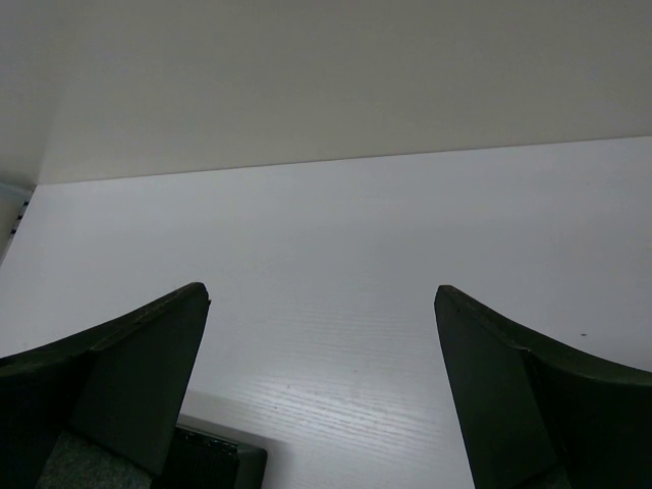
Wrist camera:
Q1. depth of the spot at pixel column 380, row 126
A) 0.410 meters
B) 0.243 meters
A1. A)

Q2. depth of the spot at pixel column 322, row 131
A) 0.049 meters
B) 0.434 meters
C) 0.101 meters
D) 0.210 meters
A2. B)

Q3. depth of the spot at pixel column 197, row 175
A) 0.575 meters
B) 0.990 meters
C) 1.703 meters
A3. A)

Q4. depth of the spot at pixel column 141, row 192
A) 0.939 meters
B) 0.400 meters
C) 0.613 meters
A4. C)

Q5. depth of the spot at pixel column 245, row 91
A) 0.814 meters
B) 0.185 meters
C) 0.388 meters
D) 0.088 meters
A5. C)

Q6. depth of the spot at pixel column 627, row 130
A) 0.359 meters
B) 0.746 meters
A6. A)

